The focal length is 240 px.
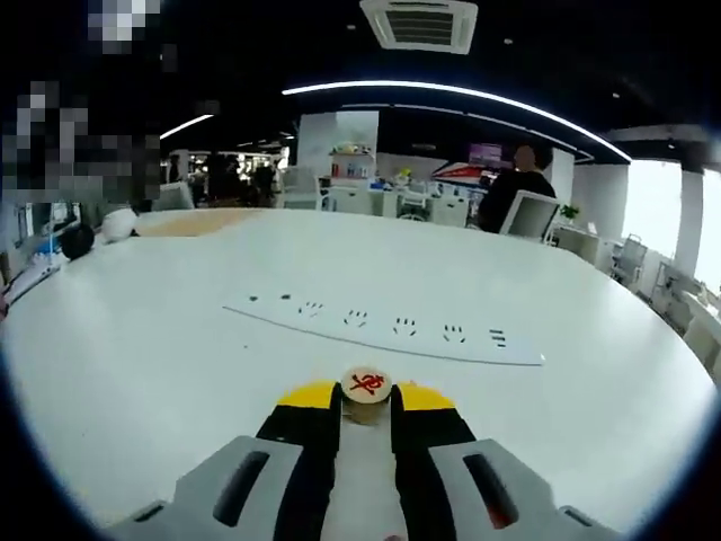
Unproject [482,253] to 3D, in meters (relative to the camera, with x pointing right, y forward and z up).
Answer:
(0.241, 0.443, 0.042)

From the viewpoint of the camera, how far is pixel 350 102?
3918 millimetres

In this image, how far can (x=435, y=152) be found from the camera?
438.0cm

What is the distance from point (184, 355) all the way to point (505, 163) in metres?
3.03

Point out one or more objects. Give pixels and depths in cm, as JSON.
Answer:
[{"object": "red character", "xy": [367, 386], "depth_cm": 11.1}, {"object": "white table", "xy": [169, 338], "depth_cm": 14.8}]

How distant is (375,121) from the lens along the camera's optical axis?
3337 millimetres

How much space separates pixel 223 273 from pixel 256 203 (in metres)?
4.46

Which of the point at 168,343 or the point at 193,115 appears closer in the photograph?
the point at 168,343

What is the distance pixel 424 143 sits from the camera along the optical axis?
170.08 inches

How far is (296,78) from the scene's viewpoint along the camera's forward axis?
2789 millimetres

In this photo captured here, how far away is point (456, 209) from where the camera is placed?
256.3 centimetres

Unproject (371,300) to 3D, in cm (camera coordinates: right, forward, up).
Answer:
(0.7, 24.2, -2.7)

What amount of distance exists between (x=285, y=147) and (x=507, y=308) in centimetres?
490.1

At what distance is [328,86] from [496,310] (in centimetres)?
426.6

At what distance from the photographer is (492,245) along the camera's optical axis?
0.52m

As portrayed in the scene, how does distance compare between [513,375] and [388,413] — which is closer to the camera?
[388,413]

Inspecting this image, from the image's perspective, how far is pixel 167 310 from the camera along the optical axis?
0.18 m

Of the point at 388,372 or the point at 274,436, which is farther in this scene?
the point at 388,372
